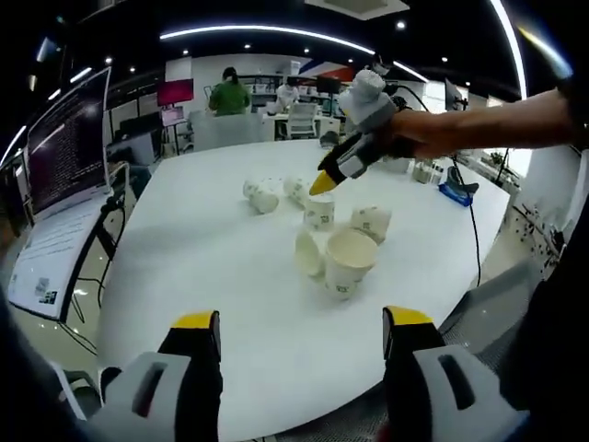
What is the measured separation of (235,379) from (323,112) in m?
4.704

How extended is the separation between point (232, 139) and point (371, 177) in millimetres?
821

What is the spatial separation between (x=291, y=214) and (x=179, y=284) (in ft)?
0.997

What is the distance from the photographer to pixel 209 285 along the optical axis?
292 millimetres

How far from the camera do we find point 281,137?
308.3cm

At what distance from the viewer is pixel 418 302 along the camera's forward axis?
27.4cm

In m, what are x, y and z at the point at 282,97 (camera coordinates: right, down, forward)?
(-0.314, -2.415, 3.247)

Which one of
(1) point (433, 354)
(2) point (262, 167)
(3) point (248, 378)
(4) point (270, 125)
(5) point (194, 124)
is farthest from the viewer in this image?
(4) point (270, 125)

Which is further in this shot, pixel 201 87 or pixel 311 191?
pixel 201 87

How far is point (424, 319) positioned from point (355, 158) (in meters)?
0.226

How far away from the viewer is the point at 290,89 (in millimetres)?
3187

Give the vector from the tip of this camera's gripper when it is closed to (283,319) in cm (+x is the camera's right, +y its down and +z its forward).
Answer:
(-1.9, 9.2, 13.2)

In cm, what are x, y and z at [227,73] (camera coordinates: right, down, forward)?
(-85.6, -177.4, 172.5)

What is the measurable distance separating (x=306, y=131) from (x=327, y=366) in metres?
3.189

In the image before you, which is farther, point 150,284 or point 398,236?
point 398,236

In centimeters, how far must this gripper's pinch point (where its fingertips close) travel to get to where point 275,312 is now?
16.9

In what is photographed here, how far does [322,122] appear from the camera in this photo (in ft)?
9.775

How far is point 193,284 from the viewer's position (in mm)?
291

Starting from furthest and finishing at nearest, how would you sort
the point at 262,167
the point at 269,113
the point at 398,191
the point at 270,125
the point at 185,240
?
1. the point at 269,113
2. the point at 270,125
3. the point at 262,167
4. the point at 398,191
5. the point at 185,240

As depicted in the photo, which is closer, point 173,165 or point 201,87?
point 173,165

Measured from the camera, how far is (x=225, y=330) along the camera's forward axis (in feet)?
0.766

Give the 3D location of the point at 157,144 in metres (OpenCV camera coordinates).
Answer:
(-3.169, -1.725, 3.272)

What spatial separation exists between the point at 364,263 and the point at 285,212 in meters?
0.282

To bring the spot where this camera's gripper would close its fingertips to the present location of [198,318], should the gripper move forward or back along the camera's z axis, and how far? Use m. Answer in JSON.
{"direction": "back", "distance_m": 0.036}

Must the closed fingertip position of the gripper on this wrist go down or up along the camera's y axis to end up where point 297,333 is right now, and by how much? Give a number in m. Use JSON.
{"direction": "down", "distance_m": 0.106}

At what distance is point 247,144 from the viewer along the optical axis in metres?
1.093

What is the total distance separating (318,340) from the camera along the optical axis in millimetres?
231
